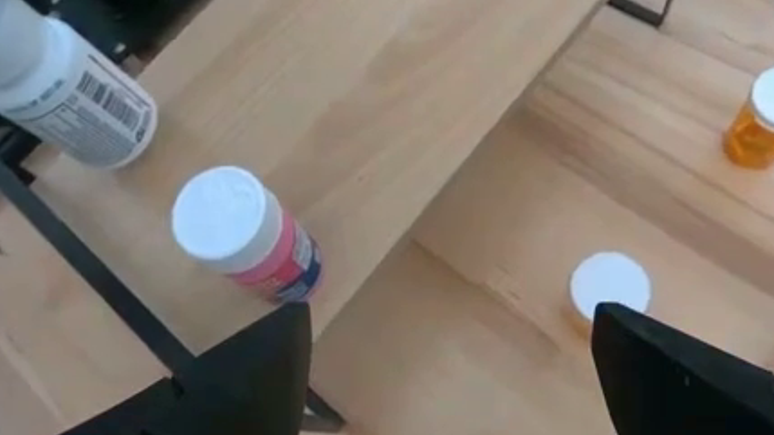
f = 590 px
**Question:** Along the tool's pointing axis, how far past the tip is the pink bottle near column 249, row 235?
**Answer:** In the gripper's forward direction, the gap from the tips to the pink bottle near column 249, row 235 measures 106 mm.

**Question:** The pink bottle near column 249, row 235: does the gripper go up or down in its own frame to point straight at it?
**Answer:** For pointing at the pink bottle near column 249, row 235, the required vertical shift in gripper coordinates is down.

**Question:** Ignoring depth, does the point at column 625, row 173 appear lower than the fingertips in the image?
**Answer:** No.

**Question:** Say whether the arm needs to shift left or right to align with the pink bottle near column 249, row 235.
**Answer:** Relative to the end effector, the pink bottle near column 249, row 235 falls on the left.

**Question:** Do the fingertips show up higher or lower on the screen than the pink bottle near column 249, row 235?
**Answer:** In the photo, the fingertips appear lower than the pink bottle near column 249, row 235.

